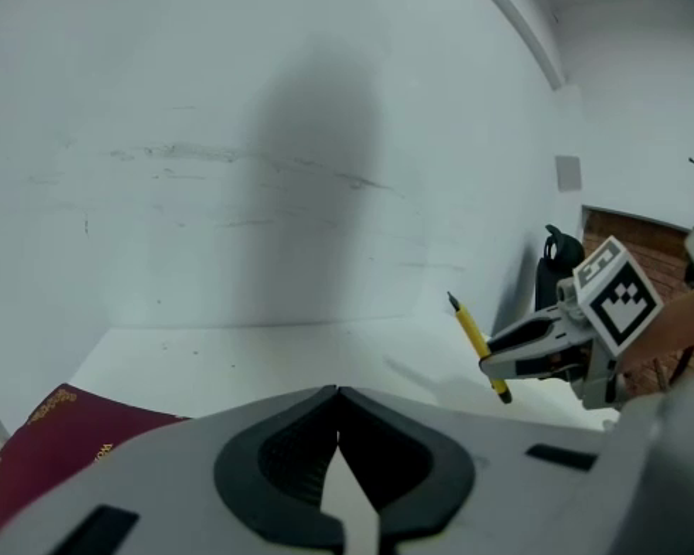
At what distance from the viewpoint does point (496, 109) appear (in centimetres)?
52.7

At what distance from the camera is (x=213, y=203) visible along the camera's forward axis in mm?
289

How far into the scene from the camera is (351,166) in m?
0.374

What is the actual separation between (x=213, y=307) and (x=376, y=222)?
1.148 feet

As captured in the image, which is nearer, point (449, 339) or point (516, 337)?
point (516, 337)

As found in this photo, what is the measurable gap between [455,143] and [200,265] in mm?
639

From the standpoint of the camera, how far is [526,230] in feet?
2.671

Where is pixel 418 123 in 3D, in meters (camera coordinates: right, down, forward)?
(0.162, -0.344, 0.411)

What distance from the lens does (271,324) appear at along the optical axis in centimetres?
38.9

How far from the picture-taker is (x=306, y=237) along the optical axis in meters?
0.374

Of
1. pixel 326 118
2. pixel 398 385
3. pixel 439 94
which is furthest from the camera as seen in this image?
pixel 439 94

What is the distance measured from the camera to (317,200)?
0.364m

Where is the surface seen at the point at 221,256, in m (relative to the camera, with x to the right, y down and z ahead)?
(-0.204, -0.034, 0.317)

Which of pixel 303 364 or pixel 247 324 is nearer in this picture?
pixel 303 364

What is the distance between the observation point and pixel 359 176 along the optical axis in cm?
38.6

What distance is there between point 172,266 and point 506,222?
3.249 ft

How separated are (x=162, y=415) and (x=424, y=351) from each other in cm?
40.9

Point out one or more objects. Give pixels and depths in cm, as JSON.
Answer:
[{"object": "knife", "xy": [476, 339], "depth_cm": 22.3}]
